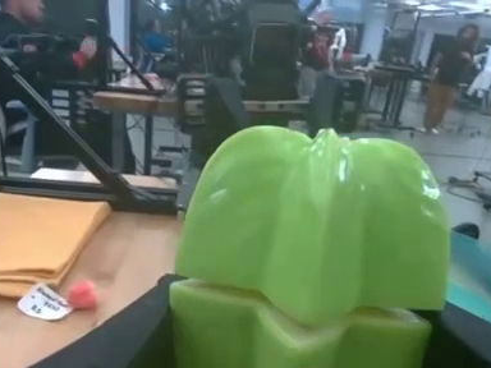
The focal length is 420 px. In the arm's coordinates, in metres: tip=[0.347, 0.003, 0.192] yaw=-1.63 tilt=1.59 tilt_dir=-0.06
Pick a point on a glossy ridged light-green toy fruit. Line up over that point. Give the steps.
Glossy ridged light-green toy fruit: pixel (315, 253)
Where the gripper would land: below the image
Error right in the image ≈ 0.001 m
Error up in the image ≈ -0.029 m, after correcting for the viewing angle (in raw pixels, the point is above the landing spot)
Image right, in the arm's axes = (cos(yaw), sin(yaw)) = (cos(-1.63), sin(-1.63)) = (-0.059, -0.998)
Image up, in the arm's axes = (-sin(yaw), cos(yaw)) = (0.998, -0.059)
Move = error right × image right + error up × image up = 0.001 × (-0.059, -0.998) + (-0.029) × (0.998, -0.059) = (-0.029, 0.001) m
New position = tip + move = (0.347, 0.003) + (-0.029, 0.001) = (0.318, 0.004) m
Distance to move = √((-0.029)² + 0.001²) = 0.029 m
Already lined up (within 0.02 m)? 0.029 ≥ 0.02, so no
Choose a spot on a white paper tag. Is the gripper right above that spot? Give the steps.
White paper tag: pixel (41, 304)
Where the gripper would land: below the image
Error right in the image ≈ -0.189 m
Error up in the image ≈ 0.269 m
Image right, in the arm's axes = (cos(yaw), sin(yaw)) = (cos(-1.63), sin(-1.63)) = (-0.059, -0.998)
Image up, in the arm's axes = (-sin(yaw), cos(yaw)) = (0.998, -0.059)
Move = error right × image right + error up × image up = -0.189 × (-0.059, -0.998) + 0.269 × (0.998, -0.059) = (0.280, 0.173) m
New position = tip + move = (0.347, 0.003) + (0.280, 0.173) = (0.627, 0.176) m
Distance to move = √(0.280² + 0.173²) = 0.329 m
Lined up (within 0.02 m)? 0.329 ≥ 0.02, so no
